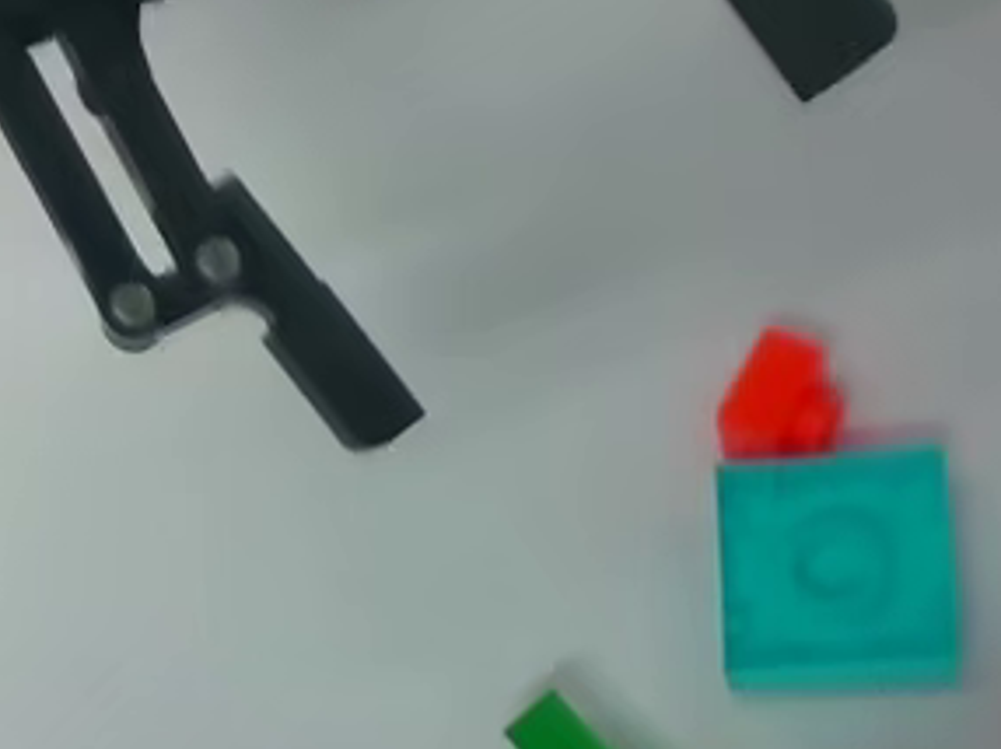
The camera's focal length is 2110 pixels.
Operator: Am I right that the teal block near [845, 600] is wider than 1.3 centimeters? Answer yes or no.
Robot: yes
